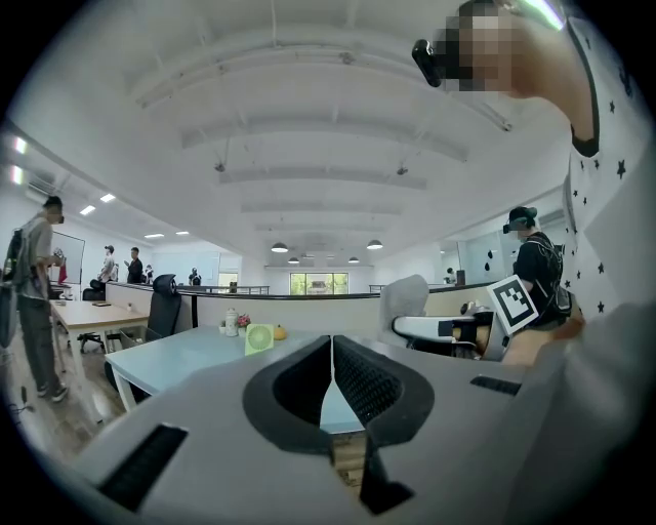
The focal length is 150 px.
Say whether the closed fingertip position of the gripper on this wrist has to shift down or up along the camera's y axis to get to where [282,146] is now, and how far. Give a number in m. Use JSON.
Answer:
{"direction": "up", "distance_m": 2.251}

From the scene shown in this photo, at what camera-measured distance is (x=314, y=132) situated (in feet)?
6.677

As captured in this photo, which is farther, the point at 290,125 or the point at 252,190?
the point at 252,190

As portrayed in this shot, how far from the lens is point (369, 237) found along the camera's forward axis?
6.669 metres

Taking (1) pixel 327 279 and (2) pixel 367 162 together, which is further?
(1) pixel 327 279

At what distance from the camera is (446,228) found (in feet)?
10.830

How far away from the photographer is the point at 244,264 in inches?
211.32

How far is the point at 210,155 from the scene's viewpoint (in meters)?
2.229

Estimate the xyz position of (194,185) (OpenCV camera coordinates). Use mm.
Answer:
(-2764, -1553, 2396)

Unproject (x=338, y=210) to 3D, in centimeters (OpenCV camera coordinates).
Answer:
(31.9, -157.9, 475.9)

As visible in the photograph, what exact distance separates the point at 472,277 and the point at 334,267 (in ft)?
17.271

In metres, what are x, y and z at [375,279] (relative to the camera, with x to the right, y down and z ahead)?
(2.262, 0.917, 7.238)

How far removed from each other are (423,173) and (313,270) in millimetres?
5522

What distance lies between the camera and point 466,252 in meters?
3.983

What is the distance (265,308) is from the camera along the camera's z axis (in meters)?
1.057

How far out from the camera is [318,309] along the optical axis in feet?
3.561

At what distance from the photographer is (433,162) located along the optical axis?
8.817ft

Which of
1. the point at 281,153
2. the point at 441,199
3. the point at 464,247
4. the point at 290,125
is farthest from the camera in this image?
the point at 464,247

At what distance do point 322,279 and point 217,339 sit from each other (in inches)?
239.44

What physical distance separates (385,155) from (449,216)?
7.084ft

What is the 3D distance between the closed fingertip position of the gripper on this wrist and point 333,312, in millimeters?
1032

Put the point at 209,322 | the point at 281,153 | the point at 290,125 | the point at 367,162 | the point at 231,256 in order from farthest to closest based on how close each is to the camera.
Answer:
the point at 231,256 → the point at 367,162 → the point at 281,153 → the point at 290,125 → the point at 209,322

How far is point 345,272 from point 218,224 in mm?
5283

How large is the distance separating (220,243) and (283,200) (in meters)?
2.210

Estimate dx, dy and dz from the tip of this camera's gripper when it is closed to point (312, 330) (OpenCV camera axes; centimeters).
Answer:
(-12.7, 45.4, 94.5)

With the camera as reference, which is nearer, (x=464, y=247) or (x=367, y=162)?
(x=367, y=162)

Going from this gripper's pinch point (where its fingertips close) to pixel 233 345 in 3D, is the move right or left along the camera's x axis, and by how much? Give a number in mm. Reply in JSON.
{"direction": "left", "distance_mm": 534}
